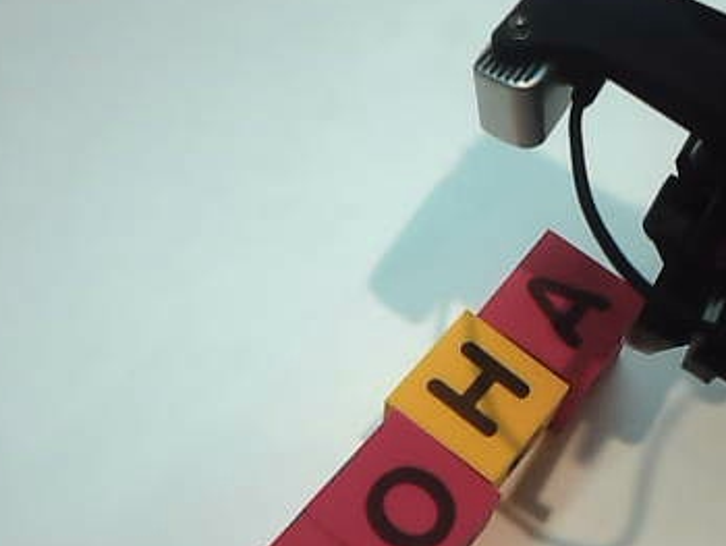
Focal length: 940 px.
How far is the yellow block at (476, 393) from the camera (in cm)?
35.7
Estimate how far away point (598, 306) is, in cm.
37.5
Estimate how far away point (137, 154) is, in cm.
43.2
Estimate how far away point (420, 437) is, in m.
0.342
